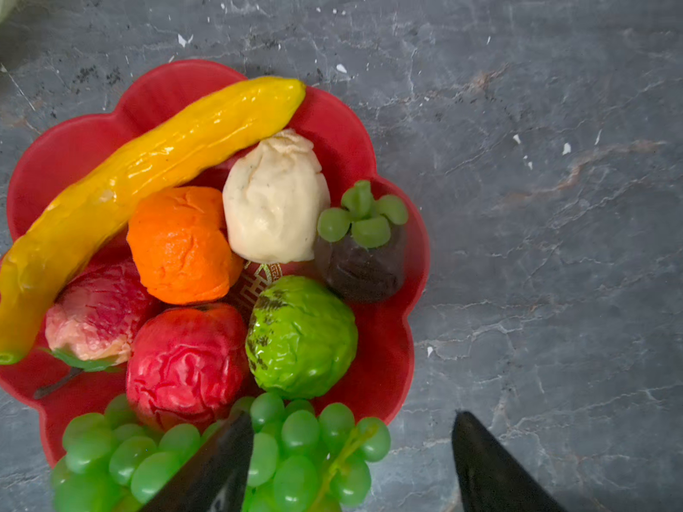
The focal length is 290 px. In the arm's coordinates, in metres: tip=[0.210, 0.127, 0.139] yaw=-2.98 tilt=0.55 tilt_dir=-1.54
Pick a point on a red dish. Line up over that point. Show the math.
Red dish: at (75, 146)
Where the gripper would land: (341, 364)
Offset right in the image ≈ -0.159 m
Offset up in the image ≈ 0.120 m
Image right, in the arm's axes = (cos(yaw), sin(yaw)) = (cos(-2.98), sin(-2.98)) = (-0.987, -0.161)
Image up, in the arm's axes = (-sin(yaw), cos(yaw)) = (0.161, -0.987)
Move = offset right × image right + offset up × image up = -0.159 × (-0.987, -0.161) + 0.120 × (0.161, -0.987) = (0.176, -0.093) m
Goal = tip + move = (0.210, 0.127) + (0.176, -0.093) = (0.386, 0.034) m
Length of the move = √(0.176² + (-0.093)²) = 0.199 m
Lined up to begin with (within 0.02 m)? 0.199 ≥ 0.02, so no
